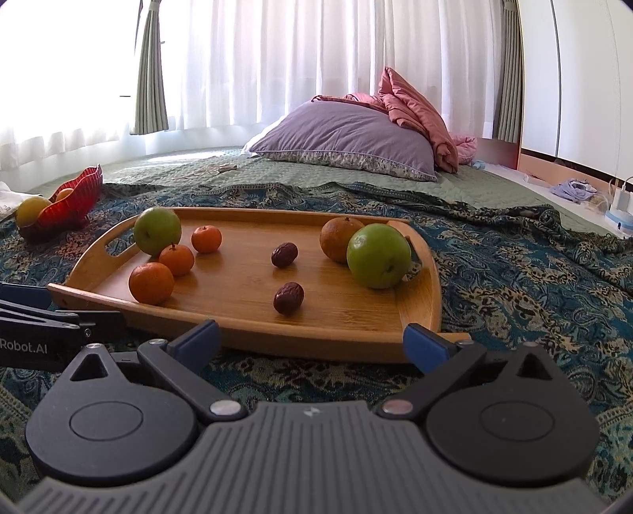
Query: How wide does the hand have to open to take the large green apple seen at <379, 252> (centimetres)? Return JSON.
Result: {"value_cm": 5.7}
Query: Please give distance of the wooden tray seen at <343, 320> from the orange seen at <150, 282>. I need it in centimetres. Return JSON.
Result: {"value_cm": 15.9}
